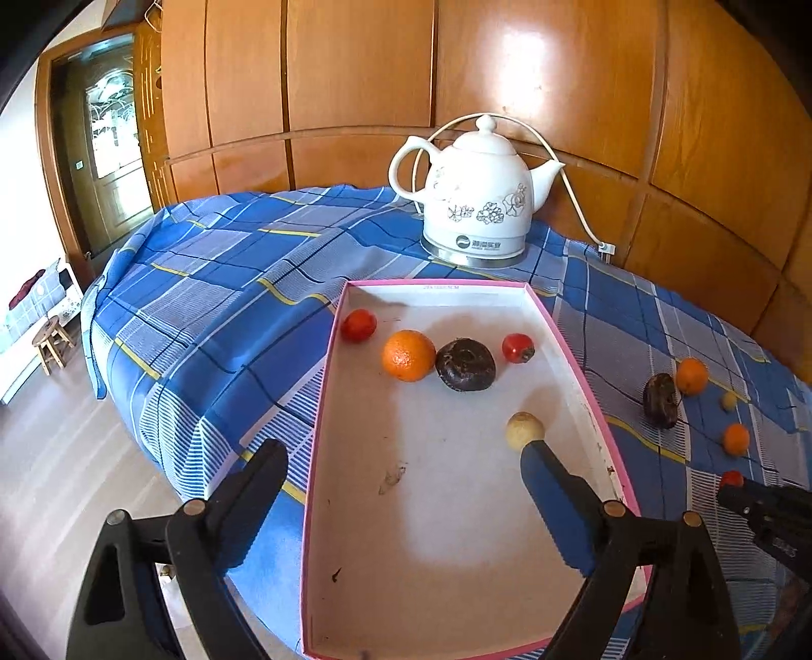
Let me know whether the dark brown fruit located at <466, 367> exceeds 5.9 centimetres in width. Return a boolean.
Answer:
false
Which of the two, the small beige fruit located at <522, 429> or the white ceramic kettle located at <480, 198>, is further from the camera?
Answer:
The white ceramic kettle, by depth.
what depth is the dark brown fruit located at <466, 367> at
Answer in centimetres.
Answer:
It's 22.2 centimetres away.
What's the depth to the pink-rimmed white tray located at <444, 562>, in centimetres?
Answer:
The camera is 14.4 centimetres from the pink-rimmed white tray located at <444, 562>.
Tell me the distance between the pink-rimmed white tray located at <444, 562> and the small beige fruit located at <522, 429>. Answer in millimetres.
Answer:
That's roughly 95 millimetres.
